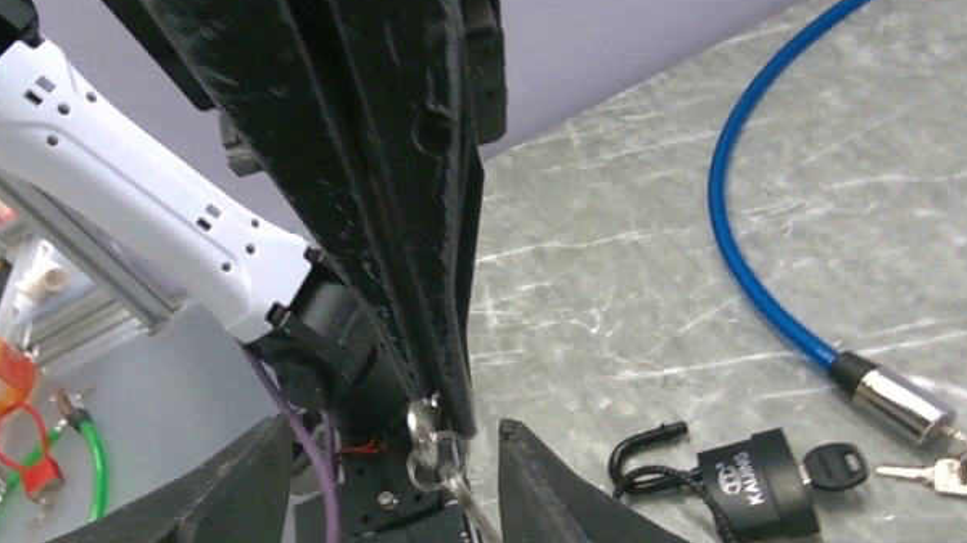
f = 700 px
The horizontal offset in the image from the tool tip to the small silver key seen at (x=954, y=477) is 27.4 centimetres right.
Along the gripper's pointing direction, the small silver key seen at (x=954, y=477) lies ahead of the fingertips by 9.3 centimetres.
